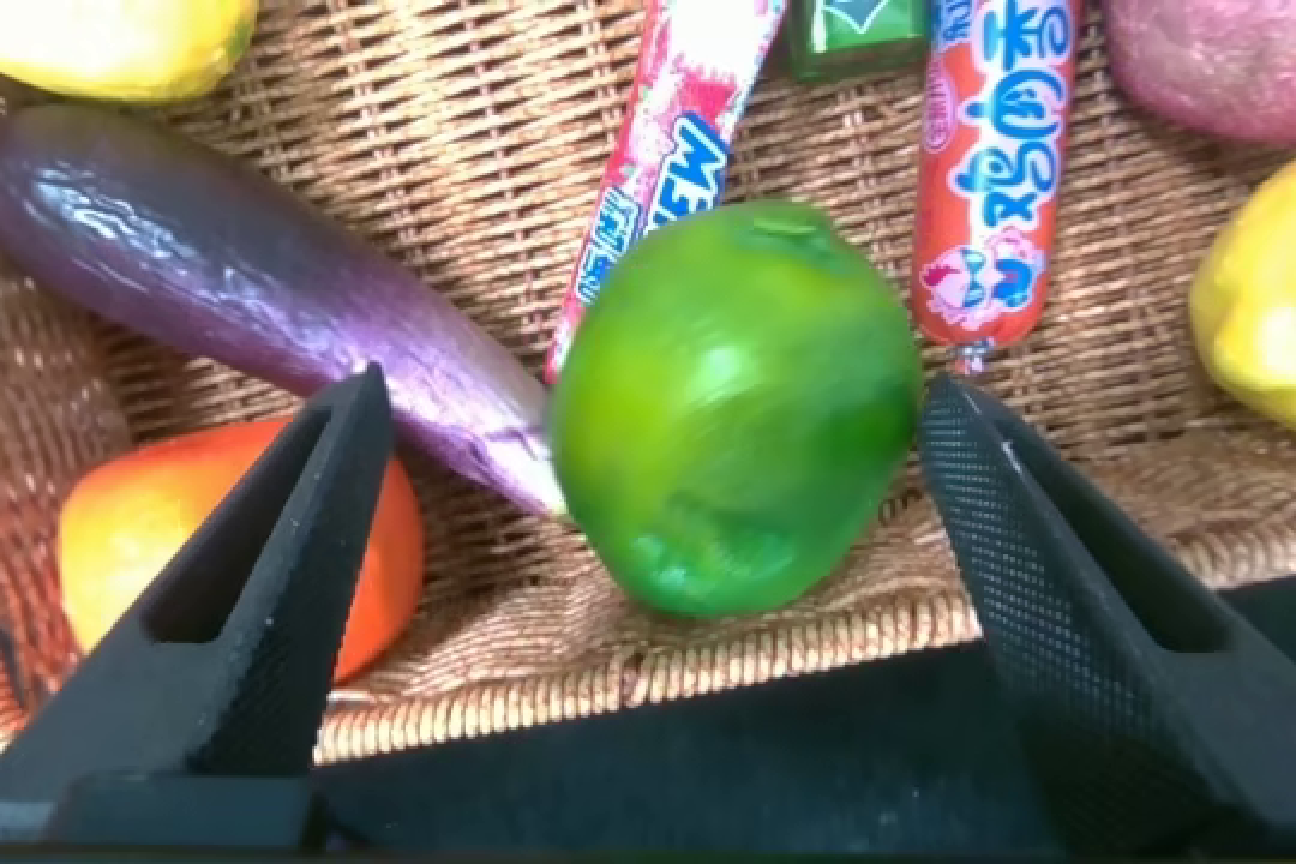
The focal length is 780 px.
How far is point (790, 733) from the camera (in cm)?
21.6
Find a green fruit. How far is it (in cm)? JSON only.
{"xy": [735, 394], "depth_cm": 12.7}
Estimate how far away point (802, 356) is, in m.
0.128
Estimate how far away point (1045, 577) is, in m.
0.093
